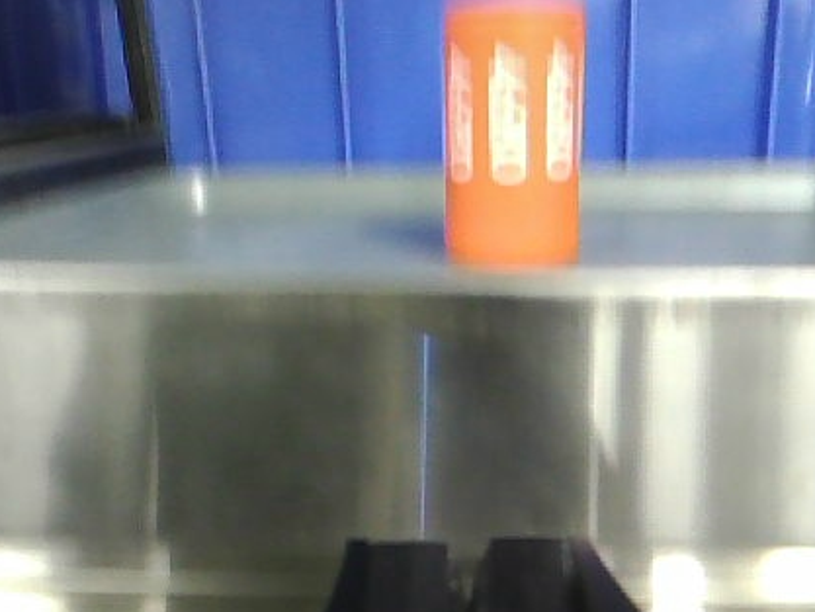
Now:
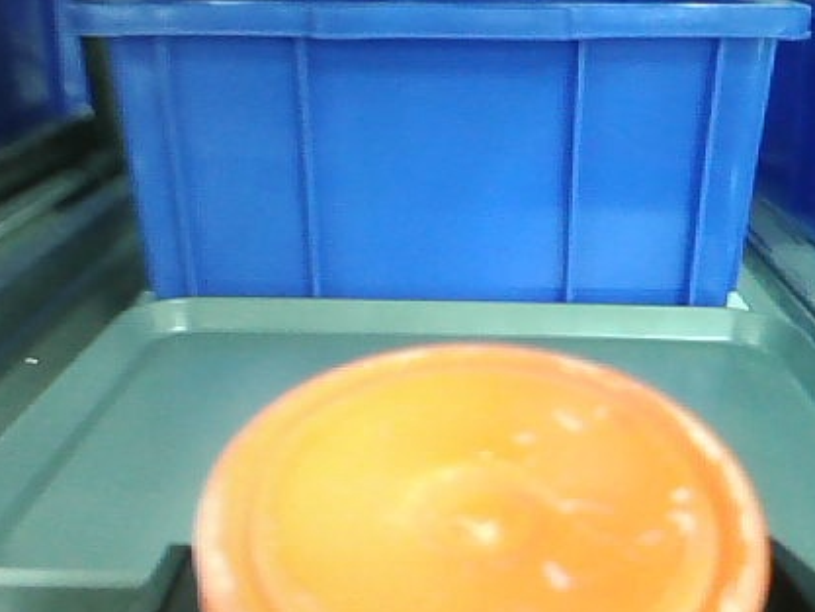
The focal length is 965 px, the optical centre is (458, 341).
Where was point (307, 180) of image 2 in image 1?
[339, 34]
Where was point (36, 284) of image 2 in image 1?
[52, 180]
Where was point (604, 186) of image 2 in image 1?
[666, 32]
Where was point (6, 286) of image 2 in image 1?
[19, 169]
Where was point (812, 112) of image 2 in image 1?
out of view
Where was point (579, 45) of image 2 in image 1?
out of view
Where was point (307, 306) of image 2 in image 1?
[340, 179]
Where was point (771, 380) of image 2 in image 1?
out of view
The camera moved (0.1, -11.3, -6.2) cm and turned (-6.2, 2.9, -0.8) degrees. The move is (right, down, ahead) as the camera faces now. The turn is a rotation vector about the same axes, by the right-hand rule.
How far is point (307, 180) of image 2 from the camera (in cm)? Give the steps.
Same point in image 1: (339, 34)
Lens distortion: small
Corrected for the turn = (339, 34) rotated by (6.2, -2.9, 0.8) degrees = (288, -91)
Disparity in y = -91 - 180 = -271 px
Pixels from centre = -91 - 341 = -432 px
Depth = (focal length * move down - pixels from centre * move ahead) / disparity = (965 * (-11.3) - (-432) * (-6.2)) / (-271) = (-10904.5 - 2678.4) / (-271) = -13582.9 / (-271) = 50.1 cm
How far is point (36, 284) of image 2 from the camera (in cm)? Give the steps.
Same point in image 1: (52, 180)
Lens distortion: small
Corrected for the turn = (52, 180) rotated by (6.2, -2.9, 0.8) degrees = (-15, 59)
Disparity in y = 59 - 284 = -225 px
Pixels from centre = 59 - 341 = -282 px
Depth = (focal length * move down - pixels from centre * move ahead) / disparity = (965 * (-11.3) - (-282) * (-6.2)) / (-225) = (-10904.5 - 1748.4) / (-225) = -12652.9 / (-225) = 56.2 cm
